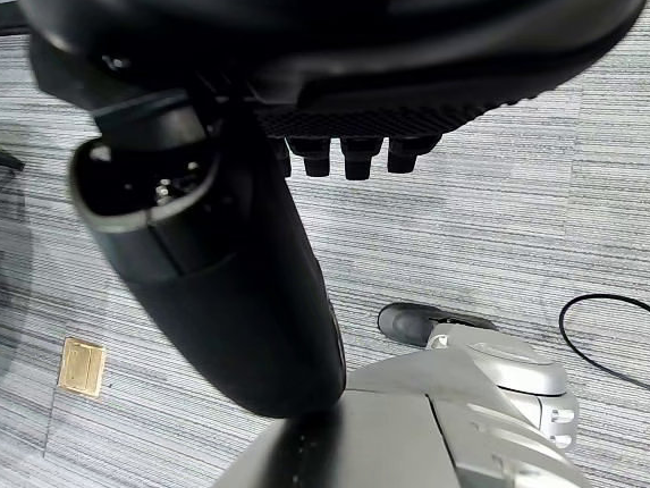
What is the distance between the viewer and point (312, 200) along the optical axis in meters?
0.666

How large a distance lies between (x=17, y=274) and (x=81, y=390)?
0.356 metres

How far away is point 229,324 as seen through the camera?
64mm

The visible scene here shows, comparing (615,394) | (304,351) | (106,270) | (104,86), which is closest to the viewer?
(104,86)

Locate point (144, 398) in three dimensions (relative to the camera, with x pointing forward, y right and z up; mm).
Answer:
(724, -372, -319)

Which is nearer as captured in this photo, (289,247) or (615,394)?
(289,247)

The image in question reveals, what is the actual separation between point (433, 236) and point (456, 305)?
12.5cm

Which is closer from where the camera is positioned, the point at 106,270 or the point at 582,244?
the point at 582,244

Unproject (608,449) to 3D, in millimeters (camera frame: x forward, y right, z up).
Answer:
(524, 448, -325)

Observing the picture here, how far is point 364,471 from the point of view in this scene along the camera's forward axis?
0.251ft

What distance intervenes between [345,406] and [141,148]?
94mm

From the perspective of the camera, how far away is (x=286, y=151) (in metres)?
0.147

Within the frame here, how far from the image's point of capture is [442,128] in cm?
8.0

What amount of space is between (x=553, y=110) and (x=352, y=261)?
0.425 m

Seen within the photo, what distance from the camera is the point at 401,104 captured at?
6.0cm

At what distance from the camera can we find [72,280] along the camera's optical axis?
81.4 centimetres

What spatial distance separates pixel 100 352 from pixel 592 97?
1067 mm

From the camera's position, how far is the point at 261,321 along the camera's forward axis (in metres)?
0.066

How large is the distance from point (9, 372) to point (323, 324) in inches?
44.29

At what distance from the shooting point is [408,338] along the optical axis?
56.2 cm

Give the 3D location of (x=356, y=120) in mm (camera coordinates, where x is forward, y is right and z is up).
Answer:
(74, 7, 27)

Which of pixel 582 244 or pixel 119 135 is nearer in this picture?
pixel 119 135

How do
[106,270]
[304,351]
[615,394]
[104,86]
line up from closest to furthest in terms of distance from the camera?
[104,86] < [304,351] < [615,394] < [106,270]
